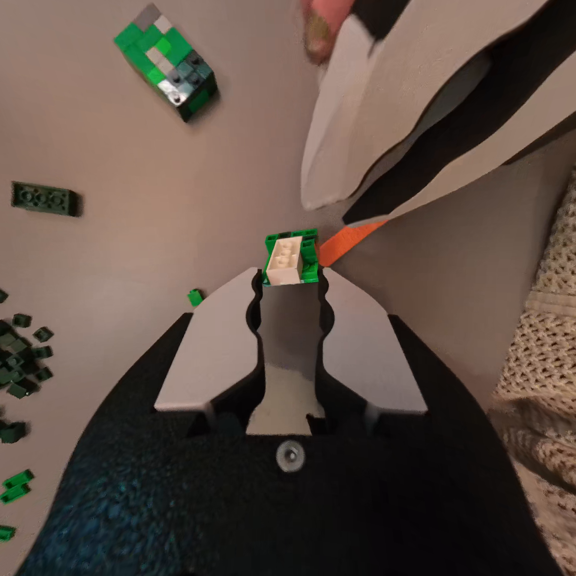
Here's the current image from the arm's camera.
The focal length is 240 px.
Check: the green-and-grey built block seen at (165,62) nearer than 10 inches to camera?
yes

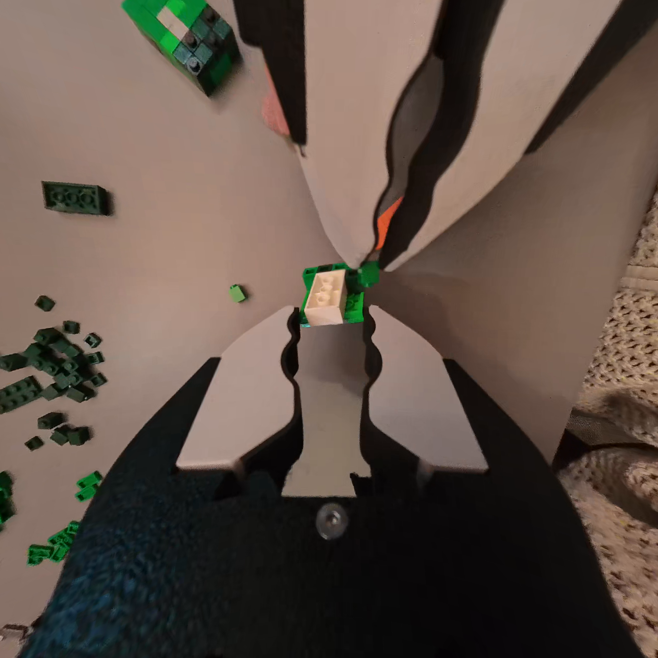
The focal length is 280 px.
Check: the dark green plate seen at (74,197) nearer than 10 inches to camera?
yes

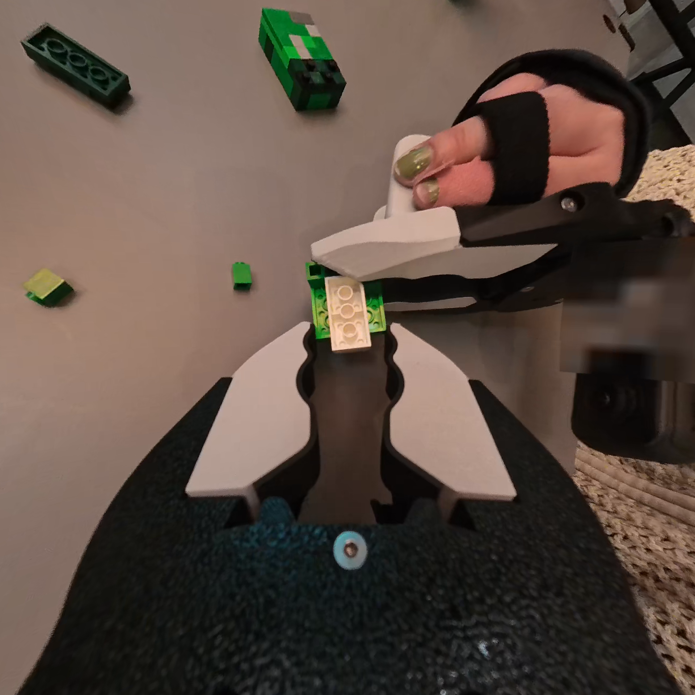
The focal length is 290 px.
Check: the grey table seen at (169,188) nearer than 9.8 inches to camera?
yes

